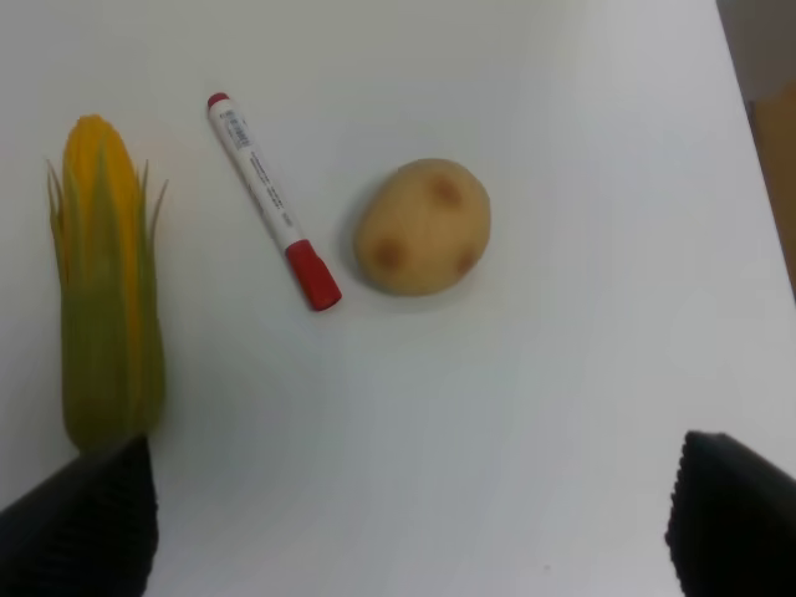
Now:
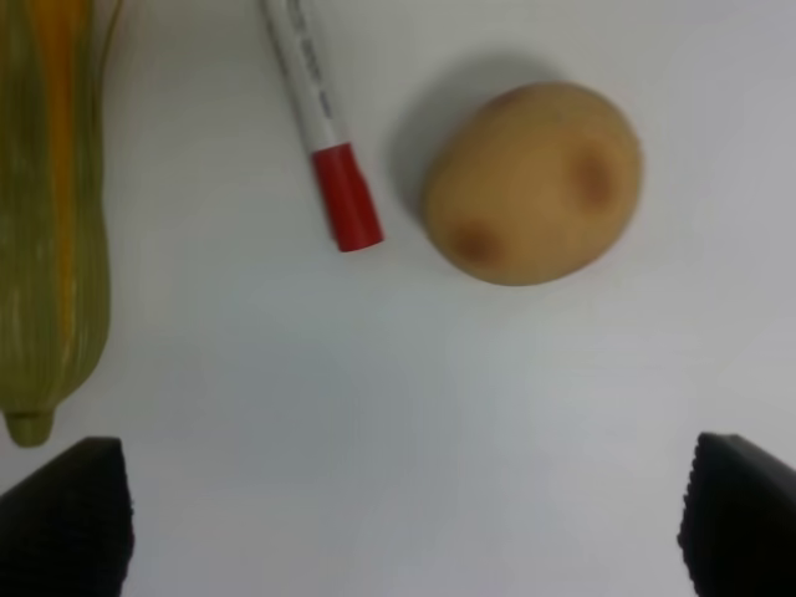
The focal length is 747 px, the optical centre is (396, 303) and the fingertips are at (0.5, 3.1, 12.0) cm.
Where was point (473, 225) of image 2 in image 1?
[383, 242]
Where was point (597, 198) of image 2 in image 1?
[452, 202]
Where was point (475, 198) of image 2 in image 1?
[381, 226]
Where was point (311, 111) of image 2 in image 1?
[279, 225]
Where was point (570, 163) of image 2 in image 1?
[429, 186]
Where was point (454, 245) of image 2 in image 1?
[377, 262]
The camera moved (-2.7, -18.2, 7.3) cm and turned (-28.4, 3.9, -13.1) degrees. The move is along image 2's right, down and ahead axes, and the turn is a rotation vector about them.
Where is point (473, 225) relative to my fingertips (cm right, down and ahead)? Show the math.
Match in image 1: (383, 242)
Lens distortion: small
With the camera's turn undone = (383, 242) rotated by (28.4, -3.9, 13.1) degrees = (390, -189)
Disparity in y = -189 − 225 = -414 px
Pixels from centre = -189 − 303 = -492 px
Depth = (focal length × move down − pixels from centre × move ahead) ÷ disparity = (747 × (-18.2) − (-492) × 7.3) ÷ (-414) = (-13595.4 − (-3591.6)) ÷ (-414) = -10003.8 ÷ (-414) = 24.2 cm
Right of the camera = (x − centre x) × depth ÷ focal length = (473 − 396) × 24.2 ÷ 747 = 2.5 cm
Down from the camera = (y − centre y) × depth ÷ focal length = (225 − 303) × 24.2 ÷ 747 = -2.5 cm
Offset = (right, down, depth) − fingertips = (2.5, -2.5, 24.2) − (0.5, 3.1, 12.0) = (2.0, -5.6, 12.2) cm
Is that point where the fingertips would close? no
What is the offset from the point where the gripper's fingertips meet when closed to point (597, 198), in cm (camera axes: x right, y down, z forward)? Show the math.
Match in image 1: (452, 202)
Lens distortion: small
With the camera's turn undone = (452, 202) rotated by (28.4, -3.9, 13.1) degrees = (482, -222)
Disparity in y = -222 − 198 = -420 px
Pixels from centre = -222 − 303 = -525 px
Depth = (focal length × move down − pixels from centre × move ahead) ÷ disparity = (747 × (-18.2) − (-525) × 7.3) ÷ (-420) = (-13595.4 − (-3832.5)) ÷ (-420) = -9762.9 ÷ (-420) = 23.2 cm
Right of the camera = (x − centre x) × depth ÷ focal length = (597 − 396) × 23.2 ÷ 747 = 6.2 cm
Down from the camera = (y − centre y) × depth ÷ focal length = (198 − 303) × 23.2 ÷ 747 = -3.3 cm
Offset = (right, down, depth) − fingertips = (6.2, -3.3, 23.2) − (0.5, 3.1, 12.0) = (5.7, -6.4, 11.2) cm
Is that point where the fingertips would close? no
